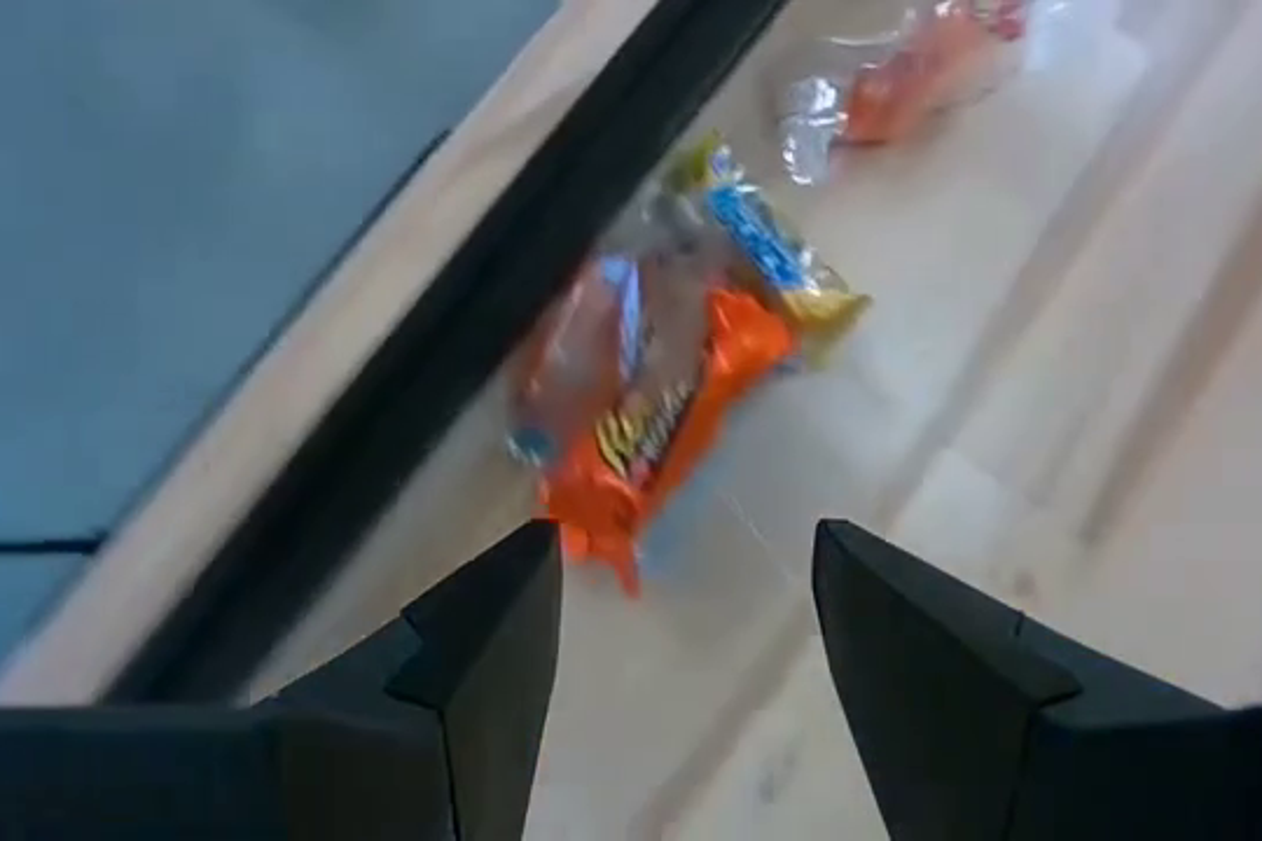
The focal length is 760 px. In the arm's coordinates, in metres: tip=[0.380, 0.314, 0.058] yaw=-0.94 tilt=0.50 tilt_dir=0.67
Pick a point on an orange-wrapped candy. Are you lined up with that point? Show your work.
Orange-wrapped candy: pixel (648, 409)
Going straight down, the gripper lands at: (681, 552)
Gap right in the image: about -0.007 m
Gap up in the image: about 0.028 m
Image right, in the arm's axes = (cos(yaw), sin(yaw)) = (cos(-0.94), sin(-0.94)) = (0.590, -0.808)
Image up, in the arm's axes = (-sin(yaw), cos(yaw)) = (0.808, 0.590)
Move = gap right * image right + gap up * image up = -0.007 * (0.590, -0.808) + 0.028 * (0.808, 0.590) = (0.018, 0.022) m
Target = tip + move = (0.380, 0.314) + (0.018, 0.022) = (0.398, 0.336) m
Length of the move = sqrt(0.018^2 + 0.022^2) = 0.028 m
Lined up (within 0.02 m)? 0.028 >= 0.02, so no
